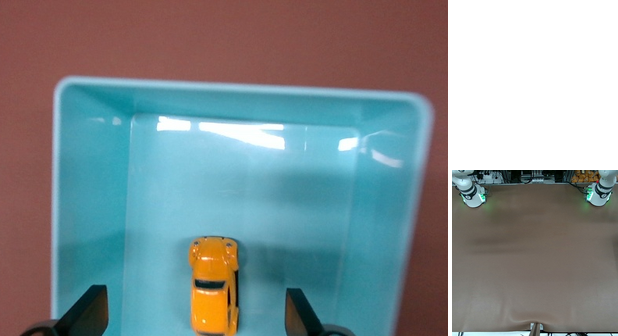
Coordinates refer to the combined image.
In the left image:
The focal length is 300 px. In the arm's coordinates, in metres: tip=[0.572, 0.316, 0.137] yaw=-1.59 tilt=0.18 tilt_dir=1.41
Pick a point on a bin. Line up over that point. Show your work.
Bin: pixel (89, 195)
Going straight down, the gripper lands at: (229, 248)
Gap right in the image ≈ -0.115 m
Gap up in the image ≈ 0.055 m
Image right, in the arm's axes = (cos(yaw), sin(yaw)) = (cos(-1.59), sin(-1.59)) = (-0.019, -1.000)
Image up, in the arm's axes = (-sin(yaw), cos(yaw)) = (1.000, -0.019)
Move = gap right × image right + gap up × image up = -0.115 × (-0.019, -1.000) + 0.055 × (1.000, -0.019) = (0.057, 0.114) m
Goal = tip + move = (0.572, 0.316) + (0.057, 0.114) = (0.629, 0.430) m
Length of the move = √(0.057² + 0.114²) = 0.127 m
Lined up already (within 0.02 m)? 0.127 ≥ 0.02, so no
